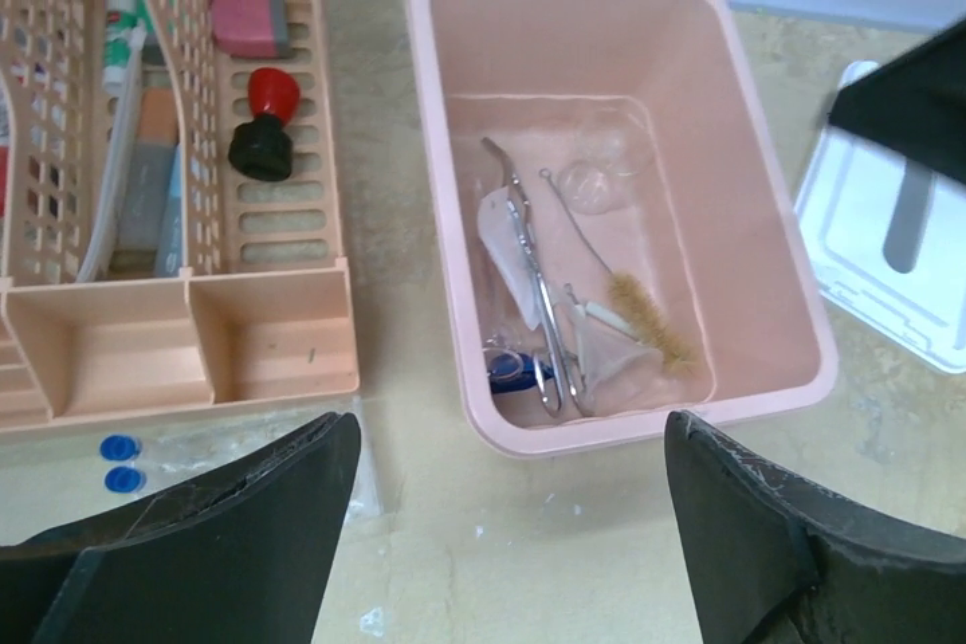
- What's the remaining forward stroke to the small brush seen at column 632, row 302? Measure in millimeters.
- about 224 mm
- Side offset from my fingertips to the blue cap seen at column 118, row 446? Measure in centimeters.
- left by 20.0 cm
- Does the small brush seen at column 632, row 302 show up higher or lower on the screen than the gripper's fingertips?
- higher
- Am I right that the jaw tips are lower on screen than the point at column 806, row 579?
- no
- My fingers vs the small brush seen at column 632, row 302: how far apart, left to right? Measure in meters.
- right by 0.077 m
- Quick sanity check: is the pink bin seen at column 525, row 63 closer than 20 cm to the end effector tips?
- no
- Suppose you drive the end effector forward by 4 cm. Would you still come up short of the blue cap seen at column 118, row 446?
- yes
